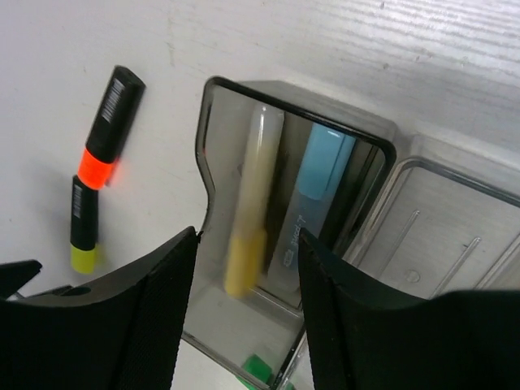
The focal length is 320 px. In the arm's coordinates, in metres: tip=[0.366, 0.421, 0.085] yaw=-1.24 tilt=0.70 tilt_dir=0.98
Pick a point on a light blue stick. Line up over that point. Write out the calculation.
Light blue stick: at (322, 187)
Going straight down, the gripper lands at: (285, 204)
Gap right in the picture ≈ 0.022 m
Gap up in the picture ≈ 0.015 m
Picture right, in the arm's axes = (cos(yaw), sin(yaw)) = (cos(-1.24), sin(-1.24)) = (0.325, -0.946)
Picture up, in the arm's axes = (-sin(yaw), cos(yaw)) = (0.946, 0.325)
Move = gap right × picture right + gap up × picture up = 0.022 × (0.325, -0.946) + 0.015 × (0.946, 0.325) = (0.021, -0.016) m
Goal = tip + move = (0.366, 0.421) + (0.021, -0.016) = (0.387, 0.405) m
Distance to move = √(0.021² + (-0.016)²) = 0.026 m
Lined up to begin with (within 0.02 m)? 0.026 ≥ 0.02, so no
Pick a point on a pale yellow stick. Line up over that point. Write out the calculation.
Pale yellow stick: at (252, 202)
Going straight down, the gripper lands at: (285, 204)
Gap right in the picture ≈ -0.021 m
Gap up in the picture ≈ -0.001 m
Picture right, in the arm's axes = (cos(yaw), sin(yaw)) = (cos(-1.24), sin(-1.24)) = (0.325, -0.946)
Picture up, in the arm's axes = (-sin(yaw), cos(yaw)) = (0.946, 0.325)
Move = gap right × picture right + gap up × picture up = -0.021 × (0.325, -0.946) + (-0.001) × (0.946, 0.325) = (-0.008, 0.020) m
Goal = tip + move = (0.366, 0.421) + (-0.008, 0.020) = (0.358, 0.441) m
Distance to move = √((-0.008)² + 0.020²) = 0.022 m
Lined up to begin with (within 0.02 m)? 0.022 ≥ 0.02, so no
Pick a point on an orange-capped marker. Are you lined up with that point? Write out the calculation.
Orange-capped marker: at (110, 130)
Going straight down, the gripper lands at: (285, 204)
Gap right in the picture ≈ -0.142 m
Gap up in the picture ≈ 0.035 m
Picture right, in the arm's axes = (cos(yaw), sin(yaw)) = (cos(-1.24), sin(-1.24)) = (0.325, -0.946)
Picture up, in the arm's axes = (-sin(yaw), cos(yaw)) = (0.946, 0.325)
Move = gap right × picture right + gap up × picture up = -0.142 × (0.325, -0.946) + 0.035 × (0.946, 0.325) = (-0.013, 0.146) m
Goal = tip + move = (0.366, 0.421) + (-0.013, 0.146) = (0.353, 0.567) m
Distance to move = √((-0.013)² + 0.146²) = 0.147 m
Lined up (within 0.02 m)? 0.147 ≥ 0.02, so no
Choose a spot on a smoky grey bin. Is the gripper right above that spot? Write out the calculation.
Smoky grey bin: at (202, 146)
Going straight down, the gripper lands at: (285, 204)
Gap right in the picture ≈ -0.021 m
Gap up in the picture ≈ 0.040 m
Picture right, in the arm's axes = (cos(yaw), sin(yaw)) = (cos(-1.24), sin(-1.24)) = (0.325, -0.946)
Picture up, in the arm's axes = (-sin(yaw), cos(yaw)) = (0.946, 0.325)
Move = gap right × picture right + gap up × picture up = -0.021 × (0.325, -0.946) + 0.040 × (0.946, 0.325) = (0.031, 0.033) m
Goal = tip + move = (0.366, 0.421) + (0.031, 0.033) = (0.397, 0.454) m
Distance to move = √(0.031² + 0.033²) = 0.045 m
Lined up (within 0.02 m)? 0.045 ≥ 0.02, so no
